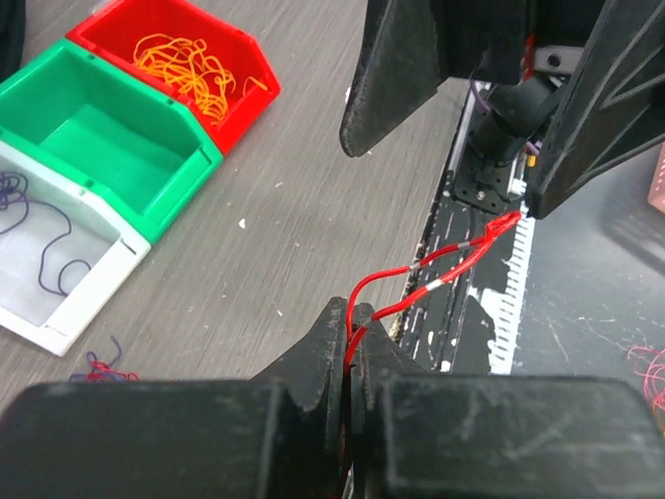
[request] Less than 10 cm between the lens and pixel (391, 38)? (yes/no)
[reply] No
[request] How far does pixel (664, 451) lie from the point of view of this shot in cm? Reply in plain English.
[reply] As far as I can tell, pixel (664, 451) is 3.1 cm from the camera.
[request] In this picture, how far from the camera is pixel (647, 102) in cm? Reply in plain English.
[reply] Pixel (647, 102) appears at a camera distance of 14.9 cm.
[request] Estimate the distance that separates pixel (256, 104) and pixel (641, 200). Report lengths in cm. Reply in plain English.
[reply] The actual distance between pixel (256, 104) and pixel (641, 200) is close to 55.1 cm.
